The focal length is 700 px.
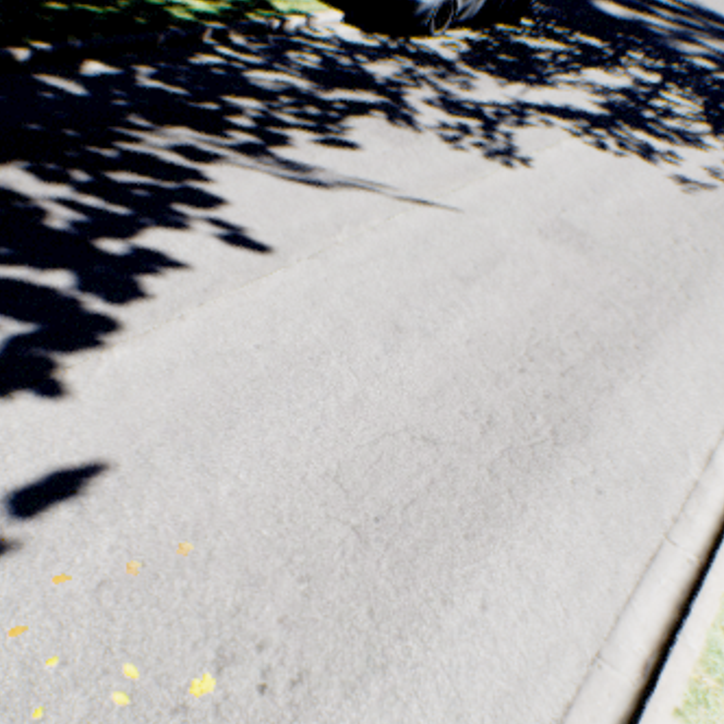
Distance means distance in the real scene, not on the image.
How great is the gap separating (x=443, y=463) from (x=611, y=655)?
5.79 feet

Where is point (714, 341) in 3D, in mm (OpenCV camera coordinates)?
(3862, -196, 7543)

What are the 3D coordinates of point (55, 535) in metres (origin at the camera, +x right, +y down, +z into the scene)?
(-1.79, 1.03, 4.07)

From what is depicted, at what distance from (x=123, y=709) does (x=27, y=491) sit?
59.6 inches

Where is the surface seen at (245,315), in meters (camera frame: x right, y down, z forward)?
(-0.97, -0.36, 6.00)

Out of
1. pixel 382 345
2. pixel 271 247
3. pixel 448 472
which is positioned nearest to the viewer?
pixel 448 472

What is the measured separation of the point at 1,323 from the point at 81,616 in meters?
2.51

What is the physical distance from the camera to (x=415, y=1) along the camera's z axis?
12.2 m

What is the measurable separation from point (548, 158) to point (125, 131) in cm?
572

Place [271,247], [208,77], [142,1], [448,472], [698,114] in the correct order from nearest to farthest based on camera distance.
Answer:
[448,472], [271,247], [208,77], [142,1], [698,114]

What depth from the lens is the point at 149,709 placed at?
11.3 feet

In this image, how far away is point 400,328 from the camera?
637 cm

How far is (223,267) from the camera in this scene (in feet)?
21.1

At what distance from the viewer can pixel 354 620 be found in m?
4.07

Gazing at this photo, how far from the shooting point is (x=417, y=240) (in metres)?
7.60

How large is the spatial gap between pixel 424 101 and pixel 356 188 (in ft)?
10.7

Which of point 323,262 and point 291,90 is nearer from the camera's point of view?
point 323,262

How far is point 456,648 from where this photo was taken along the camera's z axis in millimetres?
4076

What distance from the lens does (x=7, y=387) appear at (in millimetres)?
4837

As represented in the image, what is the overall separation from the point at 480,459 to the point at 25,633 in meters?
3.28

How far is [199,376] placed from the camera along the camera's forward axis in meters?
5.33

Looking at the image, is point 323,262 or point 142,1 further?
point 142,1

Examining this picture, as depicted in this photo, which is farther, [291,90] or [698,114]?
[698,114]
